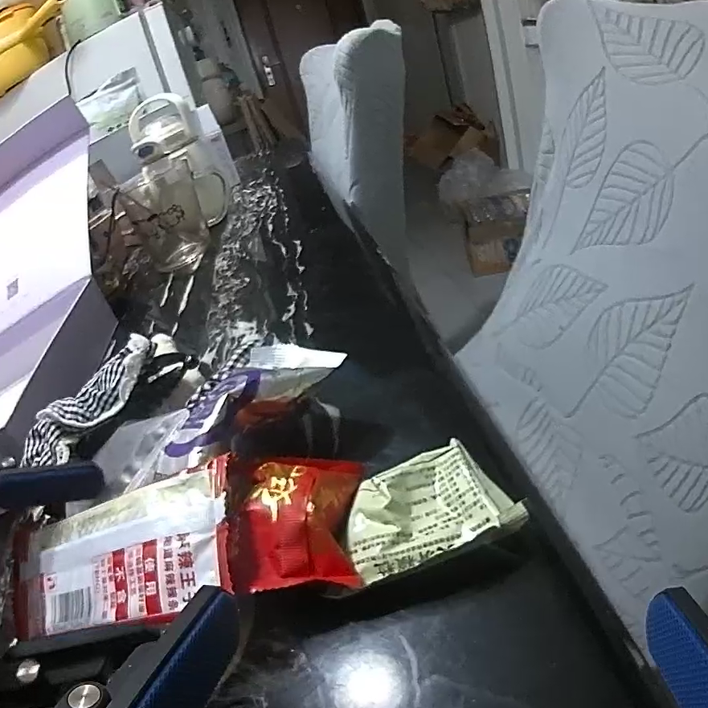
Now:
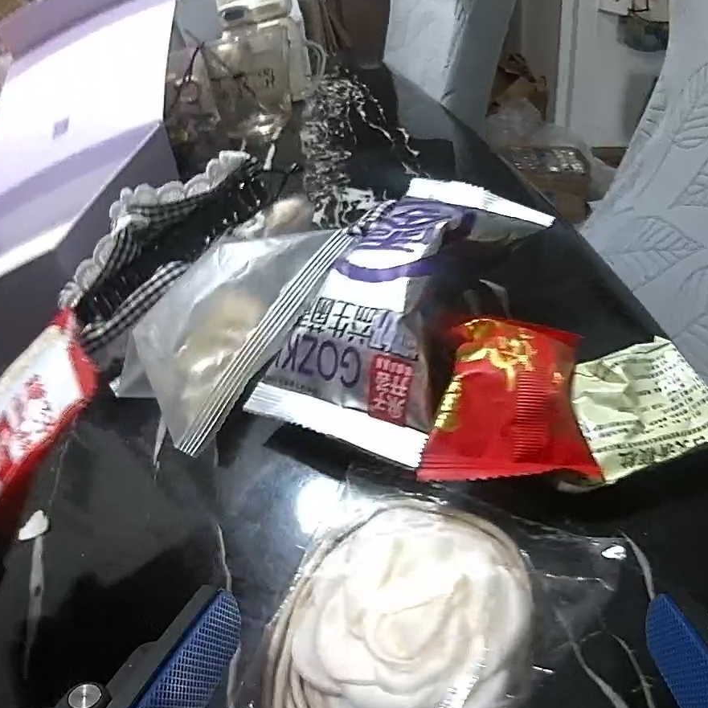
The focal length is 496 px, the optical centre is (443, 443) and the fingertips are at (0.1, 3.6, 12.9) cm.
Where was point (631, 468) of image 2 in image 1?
[386, 575]
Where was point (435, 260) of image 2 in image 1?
[225, 426]
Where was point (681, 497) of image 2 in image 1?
[480, 585]
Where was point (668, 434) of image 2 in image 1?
[430, 541]
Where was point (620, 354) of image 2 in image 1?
[399, 468]
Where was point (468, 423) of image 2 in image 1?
[244, 550]
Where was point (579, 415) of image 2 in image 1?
[351, 531]
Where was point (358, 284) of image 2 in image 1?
[171, 461]
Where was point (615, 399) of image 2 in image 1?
[378, 514]
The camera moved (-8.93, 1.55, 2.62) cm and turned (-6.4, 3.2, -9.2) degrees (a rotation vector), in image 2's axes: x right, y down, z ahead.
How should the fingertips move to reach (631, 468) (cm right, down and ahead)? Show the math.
In image 1: (386, 575)
Lens distortion: small
Corrected for the turn = (386, 575) rotated by (6.4, -3.2, 9.2) degrees = (344, 506)
Disparity in x = 344 − 631 = -287 px
Pixels from centre = 344 − 443 = -99 px
Depth = (focal length × move right − pixels from centre × move ahead) ÷ disparity = (496 × (-8.93) − (-99) × 2.62) ÷ (-287) = (-4429.28 − (-259.38)) ÷ (-287) = -4169.9 ÷ (-287) = 14.5 cm
Right of the camera ≈ 5.8 cm
Down from the camera ≈ 0.8 cm
Offset = (right, down, depth) − fingertips = (5.8, 0.8, 14.5) − (0.1, 3.6, 12.9) = (5.7, -2.8, 1.6) cm
Would closing now pinch that exact spot? no
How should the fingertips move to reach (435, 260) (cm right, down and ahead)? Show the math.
In image 1: (225, 426)
Lens distortion: too large to triangulate
Depth by eye ≈ 15.2 cm
Right of the camera ≈ -0.3 cm
Down from the camera ≈ -5.9 cm
Offset = (right, down, depth) − fingertips = (-0.3, -5.9, 15.2) − (0.1, 3.6, 12.9) = (-0.4, -9.5, 2.3) cm
Would closing now pinch that exact spot? no
